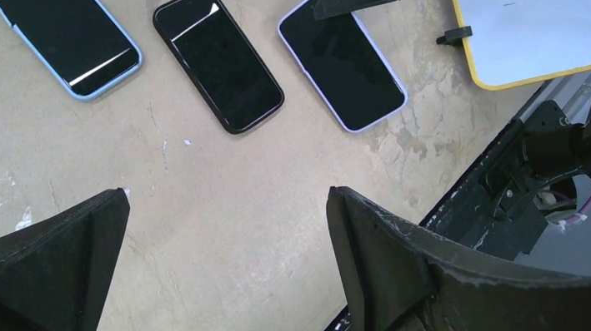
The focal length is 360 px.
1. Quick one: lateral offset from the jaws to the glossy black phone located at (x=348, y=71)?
Right by 11.7 cm.
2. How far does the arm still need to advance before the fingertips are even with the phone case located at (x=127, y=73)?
Approximately 18.4 cm.
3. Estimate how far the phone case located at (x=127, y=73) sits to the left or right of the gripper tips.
Left by 10.3 cm.
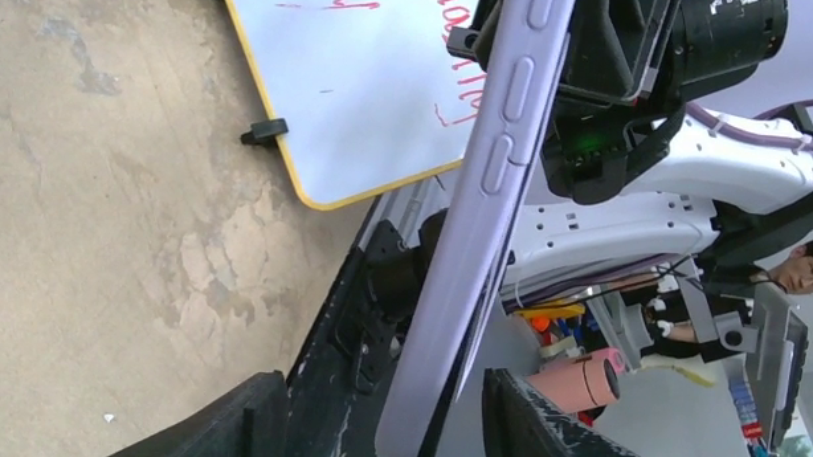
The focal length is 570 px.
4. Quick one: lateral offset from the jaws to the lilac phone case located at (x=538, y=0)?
Right by 3.1 cm.
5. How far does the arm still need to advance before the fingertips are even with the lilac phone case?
Approximately 3.0 cm.
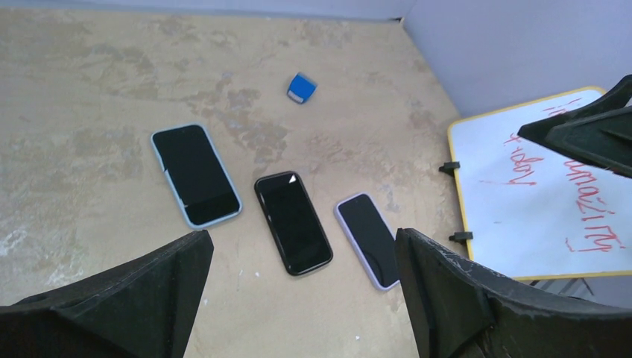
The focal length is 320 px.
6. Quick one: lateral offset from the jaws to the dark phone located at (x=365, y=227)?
Right by 8.0 cm.
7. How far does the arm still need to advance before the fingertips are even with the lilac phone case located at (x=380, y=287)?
Approximately 12.6 cm.
